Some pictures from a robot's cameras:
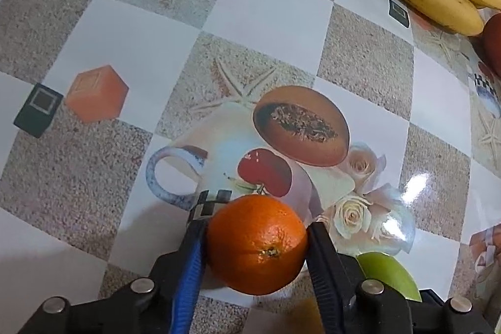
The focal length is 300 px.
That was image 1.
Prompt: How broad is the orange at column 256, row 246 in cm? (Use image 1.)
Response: A gripper closing on the orange at column 256, row 246 needs an opening of about 3.6 cm.

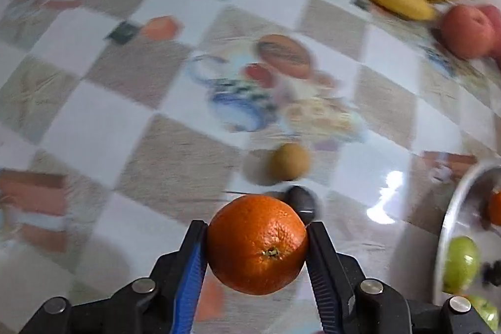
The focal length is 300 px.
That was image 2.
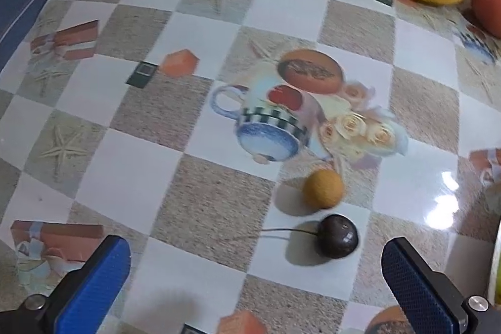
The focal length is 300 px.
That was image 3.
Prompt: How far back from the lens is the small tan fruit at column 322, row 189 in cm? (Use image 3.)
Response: In camera coordinates, the small tan fruit at column 322, row 189 has a depth of 17.1 cm.

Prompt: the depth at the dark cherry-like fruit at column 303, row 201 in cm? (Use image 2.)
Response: Measured from the camera, the dark cherry-like fruit at column 303, row 201 is 18.0 cm away.

